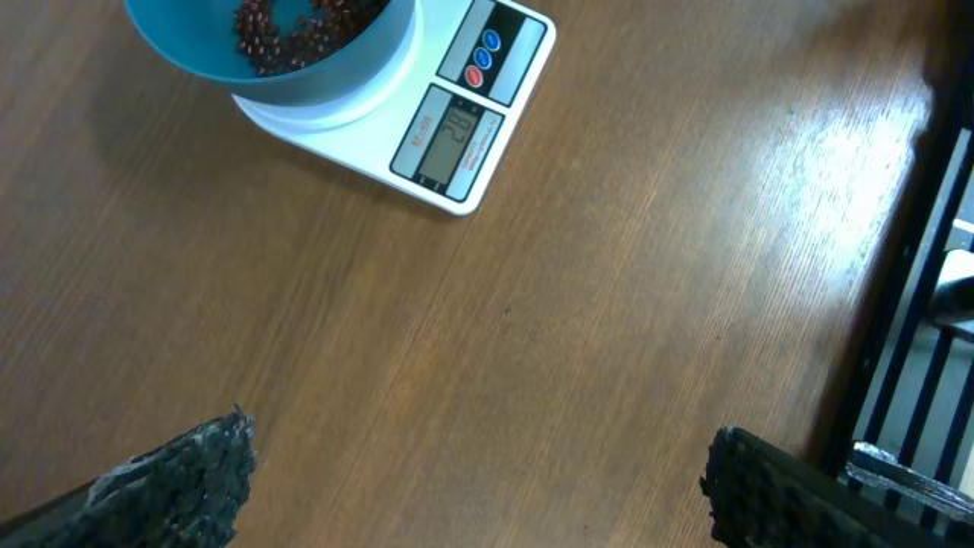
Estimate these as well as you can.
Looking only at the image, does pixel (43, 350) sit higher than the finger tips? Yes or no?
Yes.

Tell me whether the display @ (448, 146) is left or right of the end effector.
Left.

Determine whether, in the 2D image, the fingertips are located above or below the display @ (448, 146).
Below.

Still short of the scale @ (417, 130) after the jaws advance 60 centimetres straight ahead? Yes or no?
No.

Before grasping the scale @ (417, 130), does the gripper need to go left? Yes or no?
Yes.

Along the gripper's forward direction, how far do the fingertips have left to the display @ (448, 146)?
0.263 metres.

